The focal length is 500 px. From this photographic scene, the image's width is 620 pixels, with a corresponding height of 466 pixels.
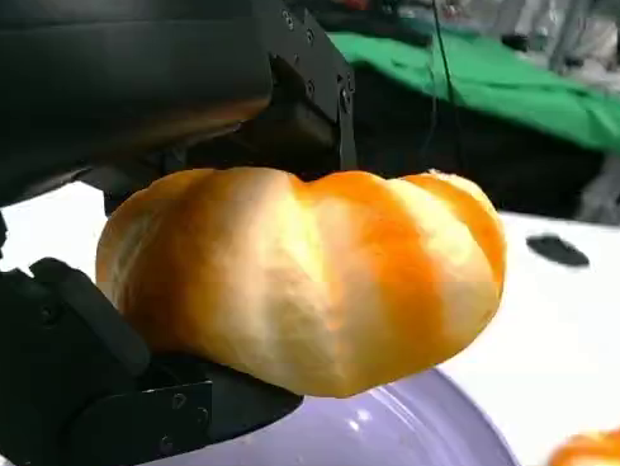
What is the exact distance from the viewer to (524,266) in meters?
0.458

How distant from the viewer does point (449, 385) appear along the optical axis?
251 mm

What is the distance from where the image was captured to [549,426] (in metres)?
0.279

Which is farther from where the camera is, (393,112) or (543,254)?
(393,112)

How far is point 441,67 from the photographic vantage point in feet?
2.531

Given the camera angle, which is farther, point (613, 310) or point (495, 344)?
point (613, 310)

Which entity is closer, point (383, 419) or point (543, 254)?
point (383, 419)

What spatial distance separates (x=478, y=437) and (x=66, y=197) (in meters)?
0.343

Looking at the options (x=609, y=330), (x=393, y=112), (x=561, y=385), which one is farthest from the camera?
(x=393, y=112)

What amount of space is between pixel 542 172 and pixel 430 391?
63.8 centimetres

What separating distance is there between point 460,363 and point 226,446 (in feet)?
0.534

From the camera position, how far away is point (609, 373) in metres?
0.335

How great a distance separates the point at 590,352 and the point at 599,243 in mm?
237

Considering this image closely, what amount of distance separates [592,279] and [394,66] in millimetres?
404

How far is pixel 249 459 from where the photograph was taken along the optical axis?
8.32 inches

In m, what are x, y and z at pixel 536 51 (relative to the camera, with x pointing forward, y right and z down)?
(1.486, 0.655, -0.527)

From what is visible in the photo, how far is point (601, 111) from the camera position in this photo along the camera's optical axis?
2.487 ft

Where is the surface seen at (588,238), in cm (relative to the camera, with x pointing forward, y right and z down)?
(55.3, 30.0, 0.6)

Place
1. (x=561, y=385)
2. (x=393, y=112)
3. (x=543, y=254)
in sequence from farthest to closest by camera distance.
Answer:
(x=393, y=112) → (x=543, y=254) → (x=561, y=385)

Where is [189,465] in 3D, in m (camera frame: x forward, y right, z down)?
(0.201, -0.050, 0.096)

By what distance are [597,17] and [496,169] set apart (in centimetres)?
73.8

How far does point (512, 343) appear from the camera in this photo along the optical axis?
345 mm

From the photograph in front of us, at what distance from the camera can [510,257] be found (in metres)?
0.468
